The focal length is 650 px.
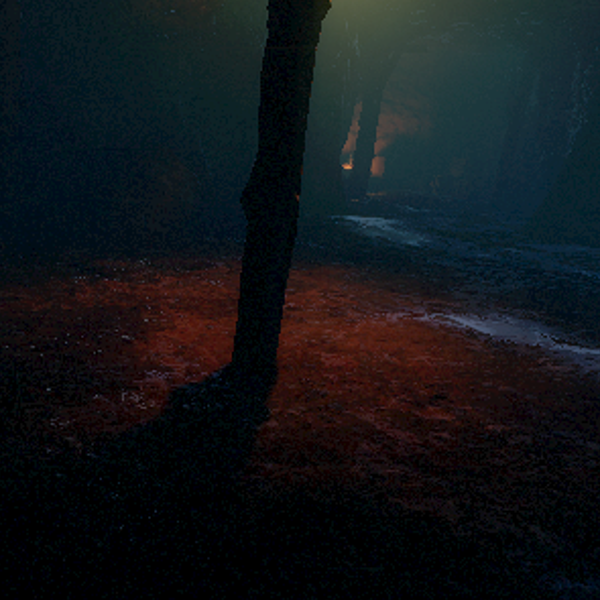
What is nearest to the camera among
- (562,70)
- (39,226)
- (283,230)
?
(283,230)

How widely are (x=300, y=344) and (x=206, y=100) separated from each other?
326 inches

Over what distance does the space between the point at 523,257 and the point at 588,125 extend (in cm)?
401

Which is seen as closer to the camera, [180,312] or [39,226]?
[180,312]

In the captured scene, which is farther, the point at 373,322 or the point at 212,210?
the point at 212,210

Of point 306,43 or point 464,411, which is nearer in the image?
point 306,43

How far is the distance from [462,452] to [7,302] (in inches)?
175

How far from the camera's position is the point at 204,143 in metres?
12.5

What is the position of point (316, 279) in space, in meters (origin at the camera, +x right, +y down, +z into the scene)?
(0.15, -0.25, 8.73)

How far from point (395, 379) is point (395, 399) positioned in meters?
0.43

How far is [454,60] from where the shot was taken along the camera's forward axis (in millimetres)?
23200

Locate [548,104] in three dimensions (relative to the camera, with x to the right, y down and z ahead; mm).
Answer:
(6096, -4921, 18433)

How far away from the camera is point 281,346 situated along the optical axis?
603 cm

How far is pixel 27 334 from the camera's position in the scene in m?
5.37

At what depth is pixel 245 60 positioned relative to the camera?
40.4 feet

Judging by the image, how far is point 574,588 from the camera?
319cm

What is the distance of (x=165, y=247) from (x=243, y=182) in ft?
12.2

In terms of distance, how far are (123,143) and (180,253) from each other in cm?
320

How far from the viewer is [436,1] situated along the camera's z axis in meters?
14.5

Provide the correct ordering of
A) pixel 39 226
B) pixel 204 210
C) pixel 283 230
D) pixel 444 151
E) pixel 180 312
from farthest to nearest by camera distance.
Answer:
pixel 444 151
pixel 204 210
pixel 39 226
pixel 180 312
pixel 283 230

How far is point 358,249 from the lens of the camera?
37.8ft

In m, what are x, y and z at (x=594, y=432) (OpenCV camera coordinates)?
(2.10, 0.99, 5.18)

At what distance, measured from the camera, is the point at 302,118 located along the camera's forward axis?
16.4 ft
